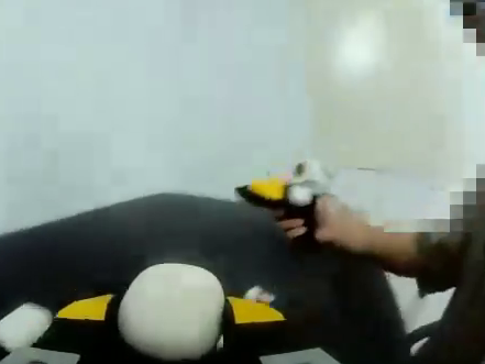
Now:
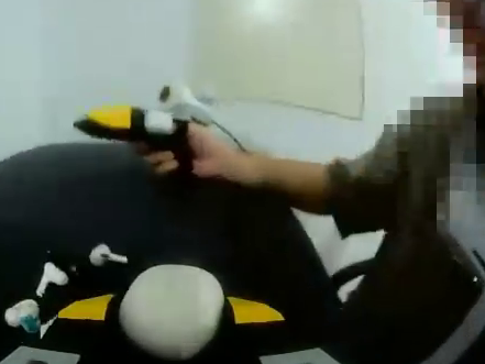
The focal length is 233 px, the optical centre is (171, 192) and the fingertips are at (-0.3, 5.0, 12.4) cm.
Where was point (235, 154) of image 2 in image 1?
[349, 223]
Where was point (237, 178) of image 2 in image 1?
[348, 245]
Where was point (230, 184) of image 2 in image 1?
[344, 250]
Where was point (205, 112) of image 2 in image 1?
[328, 186]
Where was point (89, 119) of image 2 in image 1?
[251, 189]
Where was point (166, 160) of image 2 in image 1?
[296, 226]
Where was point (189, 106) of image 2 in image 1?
[320, 182]
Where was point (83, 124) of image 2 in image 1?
[244, 193]
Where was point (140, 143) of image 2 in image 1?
[280, 211]
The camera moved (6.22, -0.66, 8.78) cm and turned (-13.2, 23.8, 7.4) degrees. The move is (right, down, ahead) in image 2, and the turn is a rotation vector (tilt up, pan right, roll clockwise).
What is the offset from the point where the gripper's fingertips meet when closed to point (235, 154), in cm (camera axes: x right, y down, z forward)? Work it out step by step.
In image 1: (349, 223)
Lens distortion: too large to triangulate
Depth: about 32.8 cm
Right of the camera: about 9.4 cm
Down from the camera: about -5.5 cm
Offset = (right, down, depth) - fingertips = (9.4, -5.5, 32.8) - (-0.3, 5.0, 12.4) = (9.7, -10.5, 20.4) cm
Between the fingers? no
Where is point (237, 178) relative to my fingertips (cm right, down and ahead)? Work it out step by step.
In image 1: (348, 245)
Lens distortion: too large to triangulate
Depth: about 33.2 cm
Right of the camera: about 9.6 cm
Down from the camera: about -2.0 cm
Offset = (right, down, depth) - fingertips = (9.6, -2.0, 33.2) - (-0.3, 5.0, 12.4) = (9.9, -7.0, 20.8) cm
Between the fingers? no
